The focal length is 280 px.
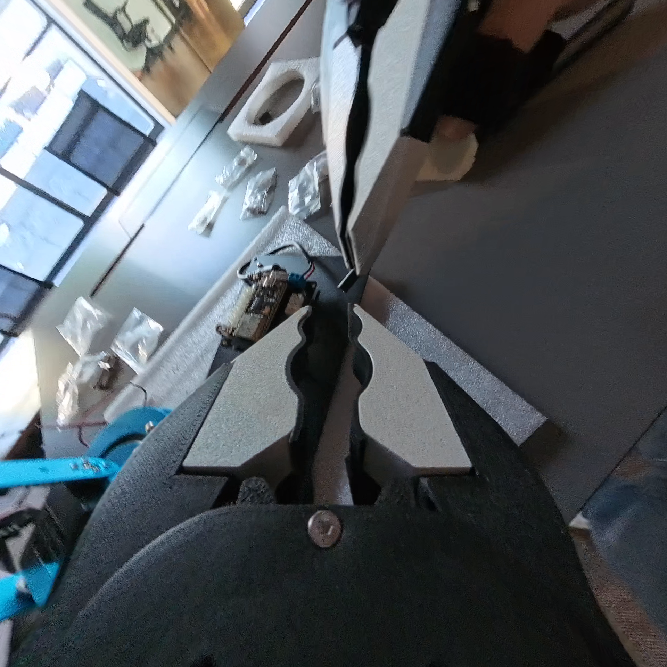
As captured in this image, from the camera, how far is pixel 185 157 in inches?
18.41

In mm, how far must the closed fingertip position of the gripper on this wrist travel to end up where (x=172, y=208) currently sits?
409

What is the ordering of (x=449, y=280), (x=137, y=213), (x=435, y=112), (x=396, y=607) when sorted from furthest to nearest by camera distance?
(x=137, y=213), (x=449, y=280), (x=435, y=112), (x=396, y=607)

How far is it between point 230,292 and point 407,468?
0.27 m

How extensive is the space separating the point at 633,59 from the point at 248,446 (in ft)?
1.05

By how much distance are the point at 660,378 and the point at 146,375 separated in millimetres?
403

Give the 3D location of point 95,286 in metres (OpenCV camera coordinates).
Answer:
(-0.399, -0.078, 0.468)

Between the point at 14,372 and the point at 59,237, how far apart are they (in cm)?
186.2

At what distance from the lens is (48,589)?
0.12m

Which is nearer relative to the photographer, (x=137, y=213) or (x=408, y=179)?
(x=408, y=179)

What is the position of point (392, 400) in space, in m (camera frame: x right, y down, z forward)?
(0.017, 0.019, 0.080)

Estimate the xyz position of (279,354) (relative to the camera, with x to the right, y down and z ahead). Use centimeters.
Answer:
(-1.9, 0.7, 9.9)

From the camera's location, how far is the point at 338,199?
5.65 inches

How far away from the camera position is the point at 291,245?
0.25 meters

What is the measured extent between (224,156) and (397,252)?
33.7 centimetres

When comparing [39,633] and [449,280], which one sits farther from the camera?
[449,280]

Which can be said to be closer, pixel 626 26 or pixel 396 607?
pixel 396 607

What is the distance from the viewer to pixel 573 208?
17.0cm

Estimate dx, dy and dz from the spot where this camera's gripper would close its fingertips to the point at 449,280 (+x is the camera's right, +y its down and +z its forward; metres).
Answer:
(0.080, -0.022, 0.038)

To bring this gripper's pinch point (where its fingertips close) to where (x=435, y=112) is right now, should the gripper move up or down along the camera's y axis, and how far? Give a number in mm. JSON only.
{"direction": "up", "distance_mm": 65}

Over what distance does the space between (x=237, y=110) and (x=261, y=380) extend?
511mm

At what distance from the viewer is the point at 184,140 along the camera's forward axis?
1.610ft

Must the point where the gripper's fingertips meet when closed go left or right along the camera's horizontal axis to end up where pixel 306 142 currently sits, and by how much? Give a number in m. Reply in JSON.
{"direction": "left", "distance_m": 0.030}

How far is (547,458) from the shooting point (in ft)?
0.46

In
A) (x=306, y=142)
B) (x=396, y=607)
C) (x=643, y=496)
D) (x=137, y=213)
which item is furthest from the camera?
(x=137, y=213)

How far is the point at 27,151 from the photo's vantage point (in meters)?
2.32

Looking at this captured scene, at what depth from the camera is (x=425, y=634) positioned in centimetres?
3.9
